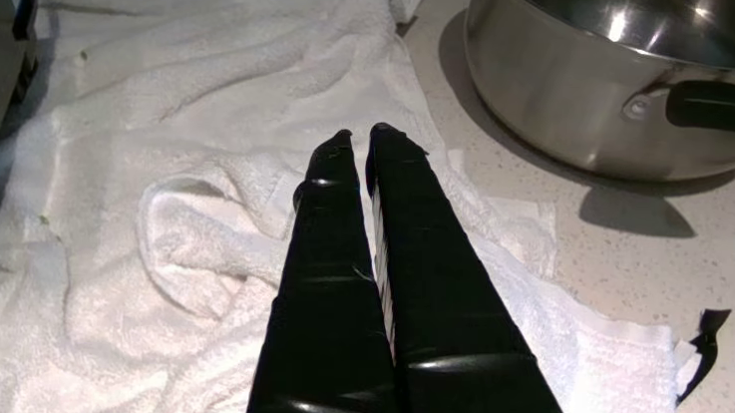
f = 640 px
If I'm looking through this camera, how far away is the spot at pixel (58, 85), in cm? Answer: 44.1 cm
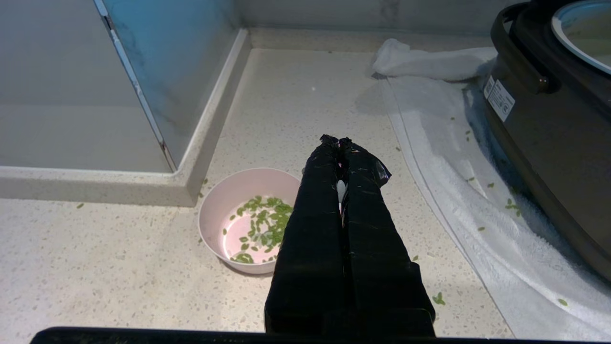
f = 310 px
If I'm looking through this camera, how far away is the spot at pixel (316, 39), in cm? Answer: 62.6 cm
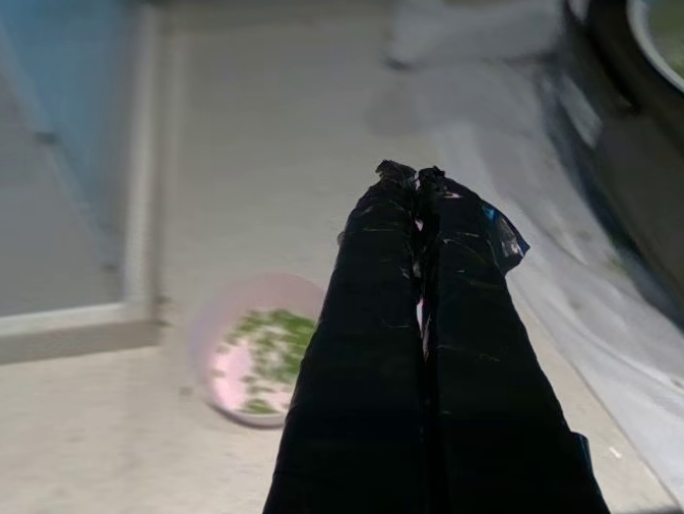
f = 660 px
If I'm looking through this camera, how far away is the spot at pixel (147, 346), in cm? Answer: 51.7 cm
